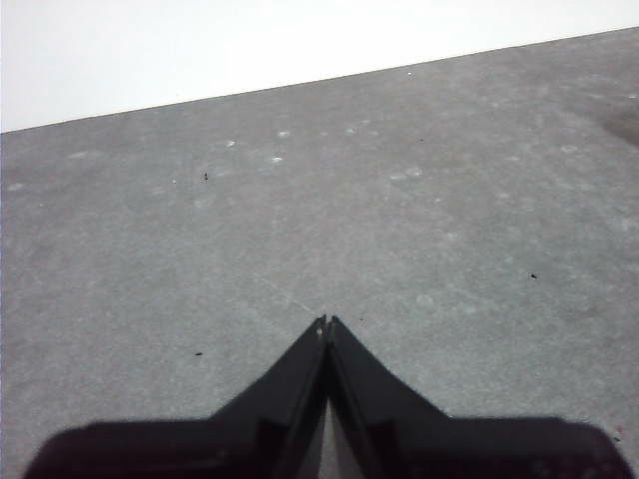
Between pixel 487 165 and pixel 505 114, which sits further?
pixel 505 114

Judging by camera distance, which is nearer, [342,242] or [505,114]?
[342,242]

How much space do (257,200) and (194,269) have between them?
0.106m

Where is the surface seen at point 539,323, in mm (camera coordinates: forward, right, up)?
(266, 124, -49)

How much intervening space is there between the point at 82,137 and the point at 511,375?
610mm

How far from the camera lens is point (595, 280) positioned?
0.955 ft

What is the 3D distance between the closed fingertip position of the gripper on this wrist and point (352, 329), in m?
0.147

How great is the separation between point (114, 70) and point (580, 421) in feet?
2.302

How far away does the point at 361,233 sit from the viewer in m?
0.362

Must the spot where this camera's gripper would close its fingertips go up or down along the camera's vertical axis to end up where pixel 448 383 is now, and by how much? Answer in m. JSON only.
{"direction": "down", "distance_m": 0.049}

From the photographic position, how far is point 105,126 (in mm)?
645

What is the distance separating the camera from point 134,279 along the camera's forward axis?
0.342m

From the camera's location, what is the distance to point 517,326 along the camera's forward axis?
0.266 m

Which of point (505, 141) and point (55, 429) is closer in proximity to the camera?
point (55, 429)

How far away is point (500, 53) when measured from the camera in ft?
2.434

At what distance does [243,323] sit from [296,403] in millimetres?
215

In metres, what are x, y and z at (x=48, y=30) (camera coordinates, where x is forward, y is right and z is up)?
(0.615, -0.378, 0.285)

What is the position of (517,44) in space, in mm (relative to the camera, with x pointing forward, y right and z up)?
(769, 321, 331)

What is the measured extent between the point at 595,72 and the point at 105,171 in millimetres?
643

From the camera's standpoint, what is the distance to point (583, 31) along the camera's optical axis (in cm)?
77.8

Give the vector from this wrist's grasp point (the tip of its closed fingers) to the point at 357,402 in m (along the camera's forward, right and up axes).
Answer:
(-0.049, 0.006, -0.003)

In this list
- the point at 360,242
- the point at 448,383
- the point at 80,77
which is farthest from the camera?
the point at 80,77

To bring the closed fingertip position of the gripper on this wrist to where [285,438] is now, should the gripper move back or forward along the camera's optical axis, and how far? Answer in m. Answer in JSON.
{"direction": "back", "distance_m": 0.061}

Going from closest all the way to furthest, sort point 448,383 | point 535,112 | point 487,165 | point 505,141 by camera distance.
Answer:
point 448,383 < point 487,165 < point 505,141 < point 535,112

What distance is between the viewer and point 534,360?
9.65 inches

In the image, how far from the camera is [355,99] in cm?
63.3

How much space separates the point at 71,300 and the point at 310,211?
196mm
